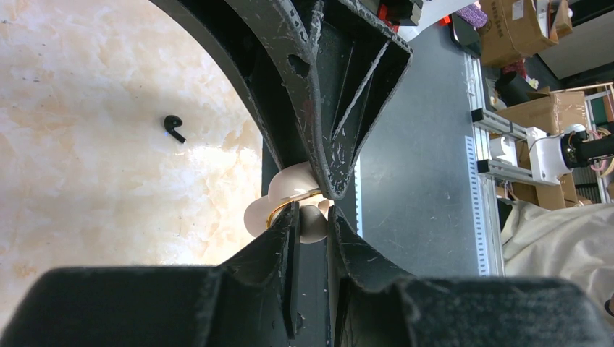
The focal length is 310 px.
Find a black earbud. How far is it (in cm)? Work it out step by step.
Location: (173, 122)
Endpoints: (171, 115), (176, 138)
Size in the image = sqrt((176 - 171)**2 + (138 - 115)**2) = 24 px
Real size ~ 2.4 cm
Depth = focal length * real size / size in the image = 310 * 2.4 / 24 = 31.0 cm
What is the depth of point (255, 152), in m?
0.387
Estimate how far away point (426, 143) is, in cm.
61.2
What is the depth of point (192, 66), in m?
0.356
